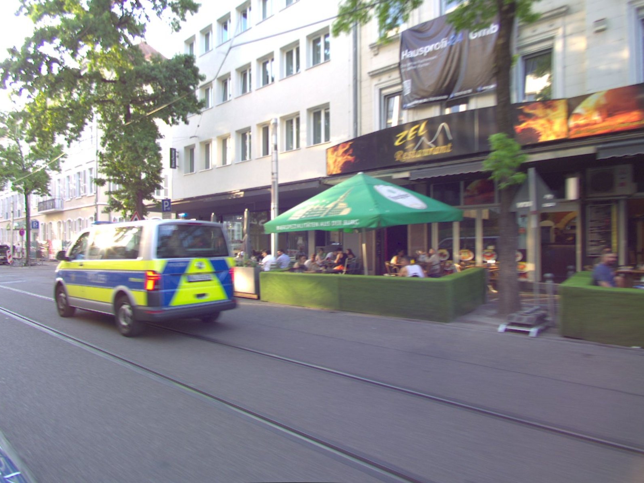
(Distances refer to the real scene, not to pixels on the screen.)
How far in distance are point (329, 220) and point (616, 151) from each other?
614cm

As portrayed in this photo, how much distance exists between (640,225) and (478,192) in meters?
4.06

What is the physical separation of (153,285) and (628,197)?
1114 cm

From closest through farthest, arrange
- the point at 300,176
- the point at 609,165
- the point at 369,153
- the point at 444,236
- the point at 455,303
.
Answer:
the point at 455,303
the point at 609,165
the point at 369,153
the point at 444,236
the point at 300,176

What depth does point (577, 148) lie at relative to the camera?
367 inches

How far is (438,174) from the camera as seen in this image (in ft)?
36.4

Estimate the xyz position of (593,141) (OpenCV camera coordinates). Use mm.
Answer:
(5900, -2120, 9133)

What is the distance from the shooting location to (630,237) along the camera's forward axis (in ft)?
35.3

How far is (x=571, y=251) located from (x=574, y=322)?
7717 mm

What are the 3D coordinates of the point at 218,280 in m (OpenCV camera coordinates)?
(-1.67, 0.61, 6.39)

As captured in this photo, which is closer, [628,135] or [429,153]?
[628,135]

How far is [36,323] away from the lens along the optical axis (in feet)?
25.3

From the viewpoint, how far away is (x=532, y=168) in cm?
763

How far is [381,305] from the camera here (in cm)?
884

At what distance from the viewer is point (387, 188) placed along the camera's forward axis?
34.5 feet

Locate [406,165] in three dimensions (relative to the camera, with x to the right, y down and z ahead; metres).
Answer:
(2.51, -2.20, 12.10)

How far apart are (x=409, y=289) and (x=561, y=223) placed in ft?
35.5

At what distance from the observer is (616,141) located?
8.76 meters

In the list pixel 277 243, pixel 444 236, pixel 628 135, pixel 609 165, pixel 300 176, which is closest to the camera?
pixel 628 135

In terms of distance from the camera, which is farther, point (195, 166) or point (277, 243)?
point (195, 166)

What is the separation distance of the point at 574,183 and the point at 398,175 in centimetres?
468

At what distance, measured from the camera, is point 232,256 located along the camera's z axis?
6.67 meters

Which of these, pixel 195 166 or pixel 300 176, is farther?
pixel 195 166
